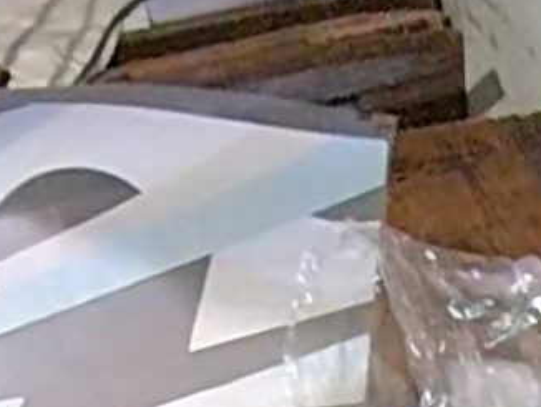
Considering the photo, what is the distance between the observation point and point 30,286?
92.7cm

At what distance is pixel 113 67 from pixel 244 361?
1.842 ft

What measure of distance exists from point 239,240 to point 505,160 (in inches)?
10.46

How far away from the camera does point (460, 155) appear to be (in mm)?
1027

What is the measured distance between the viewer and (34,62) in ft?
4.149

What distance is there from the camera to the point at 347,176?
0.996 m

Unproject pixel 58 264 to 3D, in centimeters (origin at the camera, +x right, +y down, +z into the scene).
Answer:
(-18.3, 5.3, 94.4)

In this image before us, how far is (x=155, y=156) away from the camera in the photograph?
102.5 cm

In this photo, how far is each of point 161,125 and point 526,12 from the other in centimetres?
41.4

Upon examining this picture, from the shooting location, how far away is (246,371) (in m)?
0.837

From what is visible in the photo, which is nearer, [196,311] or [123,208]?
[196,311]

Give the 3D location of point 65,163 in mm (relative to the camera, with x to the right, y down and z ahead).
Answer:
(-189, -36, 1011)

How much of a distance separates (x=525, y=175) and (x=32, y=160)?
45.3 centimetres

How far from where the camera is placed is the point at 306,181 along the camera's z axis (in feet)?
3.248

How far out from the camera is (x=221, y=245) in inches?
37.69

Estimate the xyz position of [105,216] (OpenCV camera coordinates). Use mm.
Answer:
(-149, 12, 988)

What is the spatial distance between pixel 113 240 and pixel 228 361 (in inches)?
7.32

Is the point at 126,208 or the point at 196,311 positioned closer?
the point at 196,311

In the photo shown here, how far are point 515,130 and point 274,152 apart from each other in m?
0.237

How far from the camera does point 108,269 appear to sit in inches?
36.85
